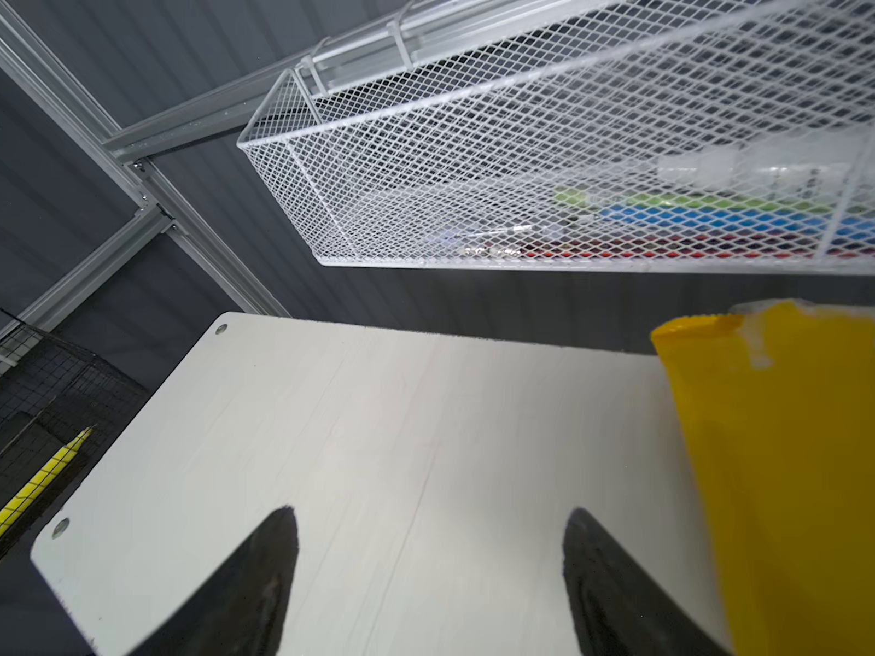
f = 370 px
> Is the yellow bag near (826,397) still farther away than 50 millimeters along the line the tool tip is pointing? Reply YES or NO.
NO
> State whether the yellow bag appears left or right of the gripper. Reply in plain English.
From what I can see, right.
> Using the camera on my hand, how far up or down is the yellow bag from where I point? [mm] Reply in plain English.
About 23 millimeters up.
